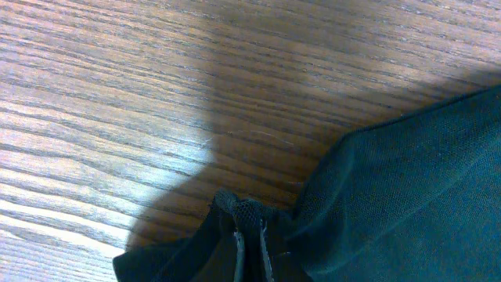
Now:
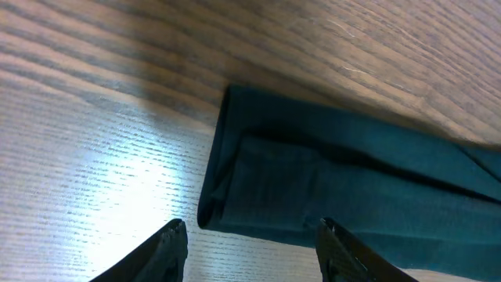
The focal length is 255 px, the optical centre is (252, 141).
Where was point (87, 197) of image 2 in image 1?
out of view
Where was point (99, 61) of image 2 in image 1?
[21, 200]
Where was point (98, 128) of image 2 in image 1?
[28, 258]
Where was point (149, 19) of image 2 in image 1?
[58, 158]
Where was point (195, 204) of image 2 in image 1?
out of view
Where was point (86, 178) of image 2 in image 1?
out of view
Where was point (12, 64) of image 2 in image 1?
out of view
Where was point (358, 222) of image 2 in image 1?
out of view
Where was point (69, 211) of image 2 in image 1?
out of view
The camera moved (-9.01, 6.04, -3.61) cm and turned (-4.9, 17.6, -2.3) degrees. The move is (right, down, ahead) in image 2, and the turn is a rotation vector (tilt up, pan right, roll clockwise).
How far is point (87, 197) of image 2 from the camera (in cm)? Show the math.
In image 1: out of view, so can't triangulate
Depth by eye: about 15.3 cm
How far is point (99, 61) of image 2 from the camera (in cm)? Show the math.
In image 1: (21, 200)
Lens distortion: small
Corrected for the turn = (21, 200) rotated by (4.9, -17.6, 2.3) degrees = (-181, 184)
Shift in x = -181 - 99 = -280 px
Pixels from centre = -181 - 252 = -433 px
Depth = (focal length * move right - pixels from centre * move ahead) / shift = (255 * (-9.01) - (-433) * (-3.61)) / (-280) = (-2297.55 - 1563.13) / (-280) = -3860.68 / (-280) = 13.8 cm
